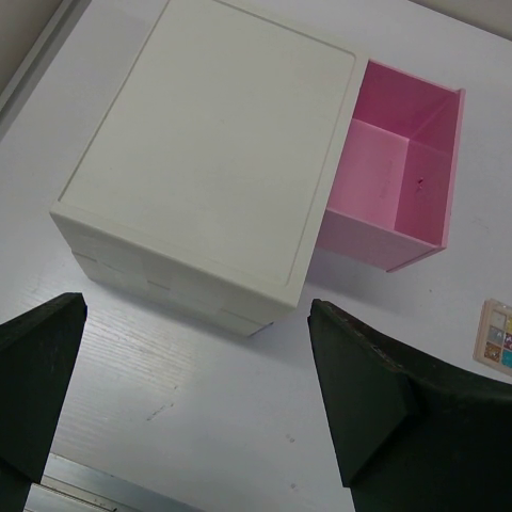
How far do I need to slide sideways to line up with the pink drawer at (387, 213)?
Right 165mm.

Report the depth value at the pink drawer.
About 380mm.

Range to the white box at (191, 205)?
About 276mm.

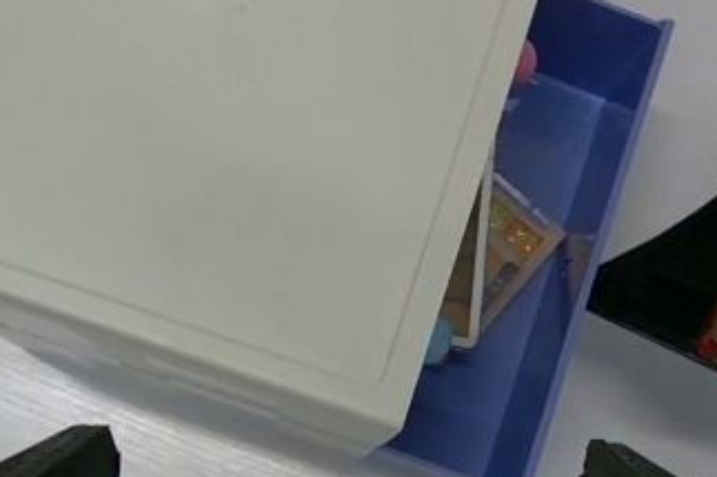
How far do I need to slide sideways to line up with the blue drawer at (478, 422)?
Right 53mm.

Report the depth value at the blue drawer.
About 417mm.

